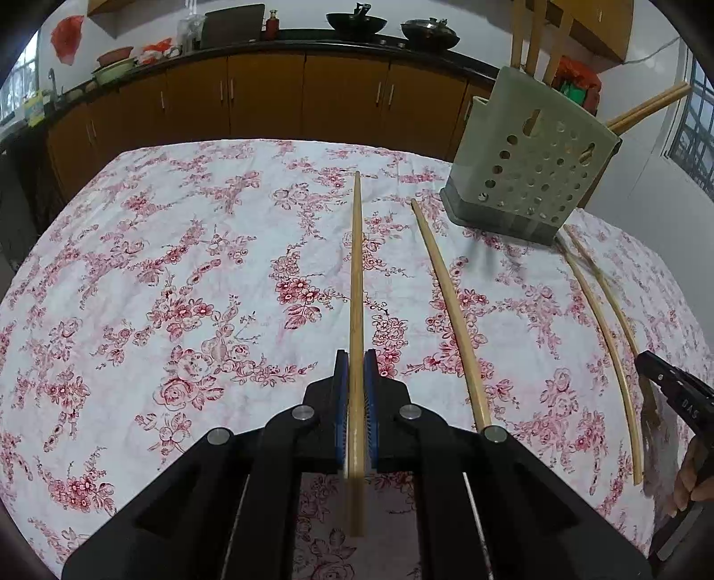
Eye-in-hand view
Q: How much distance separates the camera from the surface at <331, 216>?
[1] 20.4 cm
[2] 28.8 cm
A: 1
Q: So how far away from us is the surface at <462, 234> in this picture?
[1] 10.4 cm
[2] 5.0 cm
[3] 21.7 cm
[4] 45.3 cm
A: 3
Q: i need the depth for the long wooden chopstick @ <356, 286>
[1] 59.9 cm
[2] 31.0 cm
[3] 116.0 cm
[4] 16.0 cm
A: 4
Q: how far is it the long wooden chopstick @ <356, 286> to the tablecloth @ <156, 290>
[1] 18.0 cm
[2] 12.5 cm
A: 2
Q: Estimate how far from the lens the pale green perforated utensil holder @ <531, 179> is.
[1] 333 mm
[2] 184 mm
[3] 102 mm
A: 2
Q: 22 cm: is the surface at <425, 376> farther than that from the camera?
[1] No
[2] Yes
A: 1
